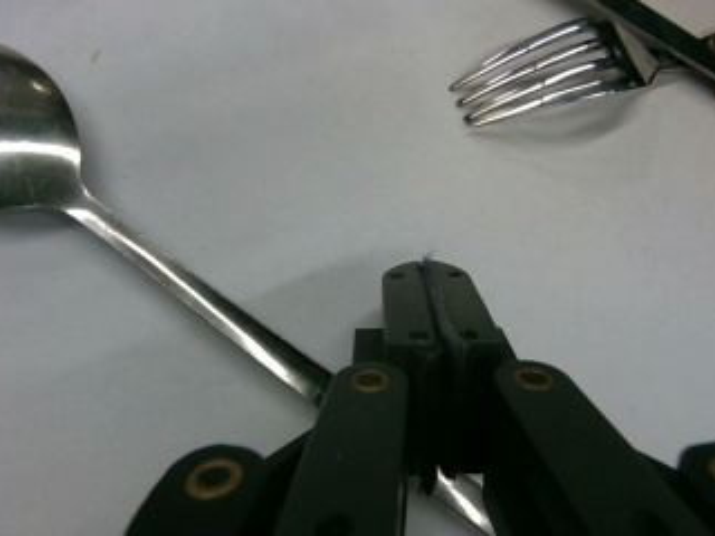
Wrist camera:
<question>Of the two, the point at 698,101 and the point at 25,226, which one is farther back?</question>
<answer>the point at 698,101</answer>
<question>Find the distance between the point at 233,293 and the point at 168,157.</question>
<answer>~0.036 m</answer>
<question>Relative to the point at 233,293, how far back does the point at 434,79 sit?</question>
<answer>~0.028 m</answer>
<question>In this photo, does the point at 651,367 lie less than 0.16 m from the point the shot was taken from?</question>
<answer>yes</answer>
